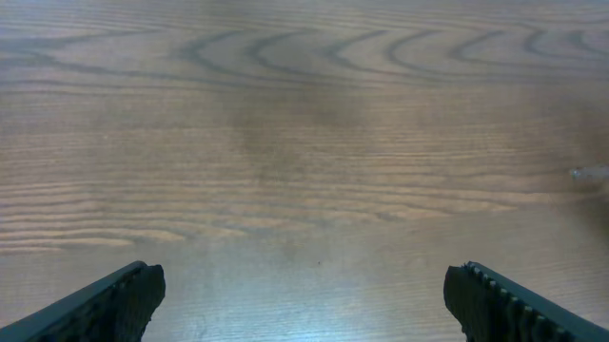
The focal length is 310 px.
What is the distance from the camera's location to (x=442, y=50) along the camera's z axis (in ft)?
1.562

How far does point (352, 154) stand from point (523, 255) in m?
0.273

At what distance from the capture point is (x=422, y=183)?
42.4 centimetres

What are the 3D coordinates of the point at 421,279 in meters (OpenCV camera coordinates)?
(0.147, 0.140, 0.395)

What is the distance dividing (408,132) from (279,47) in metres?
0.222

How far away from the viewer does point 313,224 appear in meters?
0.394

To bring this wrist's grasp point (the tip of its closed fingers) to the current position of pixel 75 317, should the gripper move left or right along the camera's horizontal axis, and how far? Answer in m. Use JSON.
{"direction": "left", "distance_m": 0.046}

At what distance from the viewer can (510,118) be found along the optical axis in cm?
46.4

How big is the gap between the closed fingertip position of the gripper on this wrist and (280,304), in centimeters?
30.3

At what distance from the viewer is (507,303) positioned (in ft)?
0.233

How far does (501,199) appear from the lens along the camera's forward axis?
1.422 feet

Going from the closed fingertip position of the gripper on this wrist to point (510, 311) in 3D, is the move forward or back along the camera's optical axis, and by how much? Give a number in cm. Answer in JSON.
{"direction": "back", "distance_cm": 2.6}

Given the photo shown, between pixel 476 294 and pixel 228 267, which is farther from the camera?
pixel 228 267

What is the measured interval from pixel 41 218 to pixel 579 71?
80.0 cm

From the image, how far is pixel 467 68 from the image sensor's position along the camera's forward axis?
0.474 meters

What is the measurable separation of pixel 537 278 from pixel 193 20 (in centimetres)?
59.5

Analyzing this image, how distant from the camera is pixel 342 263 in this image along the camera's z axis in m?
0.388

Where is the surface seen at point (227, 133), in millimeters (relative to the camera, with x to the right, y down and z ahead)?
(-104, -50, 407)

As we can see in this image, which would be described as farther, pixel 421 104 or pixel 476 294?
pixel 421 104

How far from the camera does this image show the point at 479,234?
41.8 cm

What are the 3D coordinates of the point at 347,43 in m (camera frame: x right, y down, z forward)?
(0.061, -0.191, 0.458)

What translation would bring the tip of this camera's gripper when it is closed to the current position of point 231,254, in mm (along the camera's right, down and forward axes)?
(-90, 67, 279)

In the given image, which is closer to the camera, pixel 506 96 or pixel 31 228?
pixel 31 228

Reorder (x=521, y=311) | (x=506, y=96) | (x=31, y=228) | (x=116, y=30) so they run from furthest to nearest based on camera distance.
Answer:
(x=506, y=96) → (x=116, y=30) → (x=31, y=228) → (x=521, y=311)

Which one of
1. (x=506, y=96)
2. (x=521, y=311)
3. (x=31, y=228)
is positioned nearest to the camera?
(x=521, y=311)

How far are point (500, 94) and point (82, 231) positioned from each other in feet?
1.977

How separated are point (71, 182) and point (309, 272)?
308 mm
